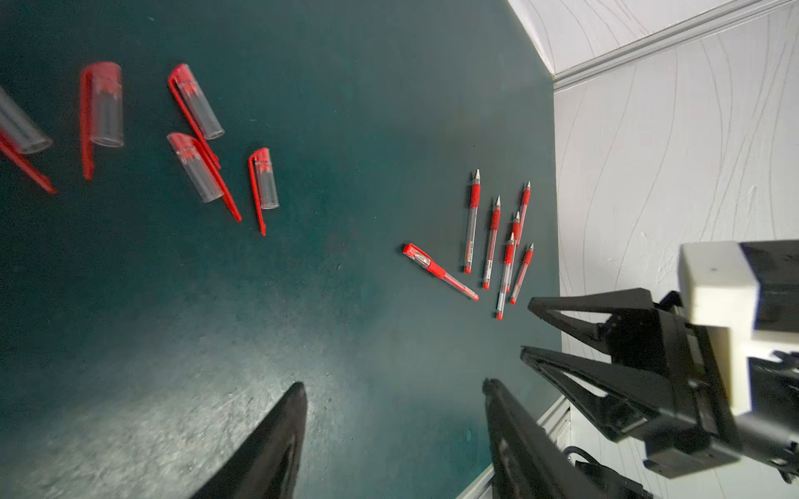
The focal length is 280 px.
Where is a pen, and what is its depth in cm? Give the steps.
Pixel: (475, 182)
Endpoints: (467, 273), (477, 169)
Span in pixels = sqrt((477 - 467)**2 + (273 - 169)**2) = 104 px
Physical span ~ 13.4 cm
Depth = focal length * physical span / span in pixels = 280 * 13.4 / 104 = 36.1 cm
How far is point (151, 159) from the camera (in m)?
0.141
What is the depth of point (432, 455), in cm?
29.0
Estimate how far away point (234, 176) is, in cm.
16.8
